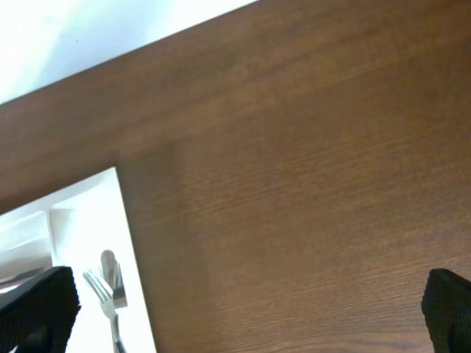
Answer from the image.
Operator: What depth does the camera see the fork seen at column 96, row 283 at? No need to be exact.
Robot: The depth is 0.41 metres.
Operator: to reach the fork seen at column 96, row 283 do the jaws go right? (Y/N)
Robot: N
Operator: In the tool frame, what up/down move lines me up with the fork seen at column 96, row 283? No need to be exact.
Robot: Shift 0.23 metres down.
